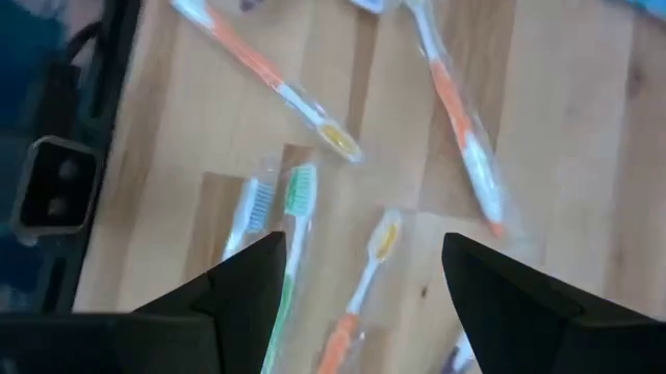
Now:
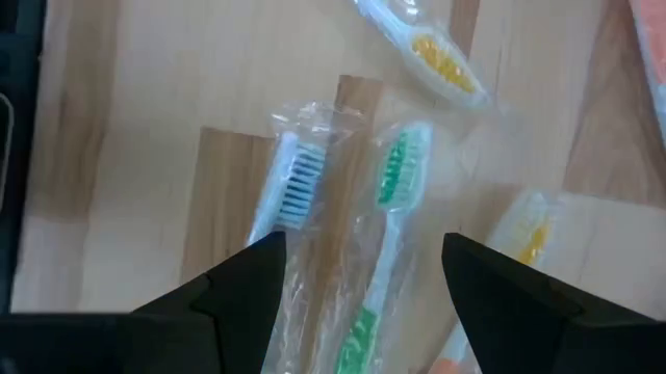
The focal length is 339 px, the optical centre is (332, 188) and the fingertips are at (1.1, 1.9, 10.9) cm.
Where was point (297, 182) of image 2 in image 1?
[258, 206]
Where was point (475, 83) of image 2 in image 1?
[357, 151]
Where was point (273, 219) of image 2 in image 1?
[245, 228]
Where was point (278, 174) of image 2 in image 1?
[247, 200]
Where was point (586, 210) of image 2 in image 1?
[430, 221]
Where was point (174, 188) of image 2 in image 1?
[186, 208]
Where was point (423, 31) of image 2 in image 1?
[328, 123]
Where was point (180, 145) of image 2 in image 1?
[191, 182]
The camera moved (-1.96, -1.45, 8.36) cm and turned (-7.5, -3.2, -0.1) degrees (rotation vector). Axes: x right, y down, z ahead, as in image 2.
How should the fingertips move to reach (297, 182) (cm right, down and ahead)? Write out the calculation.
Same point in image 1: (258, 206)
Lens distortion: small, but the shift is too small to rely on once the turn is undone
Estimated depth: about 10.9 cm
Right of the camera = (x - centre x) * depth / focal length = (297 - 332) * 10.9 / 339 = -1.1 cm
Down from the camera = (y - centre y) * depth / focal length = (182 - 188) * 10.9 / 339 = -0.2 cm
From the fingertips = (right, down, depth) - fingertips = (-1.1, -0.2, 10.9) - (1.1, 1.9, 10.9) = (-2.2, -2.1, 0.0) cm
Between the fingers? no
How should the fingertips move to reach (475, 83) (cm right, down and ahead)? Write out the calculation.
Same point in image 1: (357, 151)
Lens distortion: small
Corrected for the turn = (357, 151) rotated by (7.5, 3.2, 0.1) degrees = (377, 105)
Shift in x = 377 - 475 = -98 px
Pixels from centre = 377 - 332 = 45 px
Depth = (focal length * move right - pixels from centre * move ahead) / shift = (339 * (-1.96) - 45 * 8.36) / (-98) = (-664.44 - 376.2) / (-98) = -1040.64 / (-98) = 10.6 cm
Right of the camera = (x - centre x) * depth / focal length = (475 - 332) * 10.6 / 339 = 4.5 cm
Down from the camera = (y - centre y) * depth / focal length = (83 - 188) * 10.6 / 339 = -3.3 cm
From the fingertips = (right, down, depth) - fingertips = (4.5, -3.3, 10.6) - (1.1, 1.9, 10.9) = (3.4, -5.2, -0.3) cm
Between the fingers? no
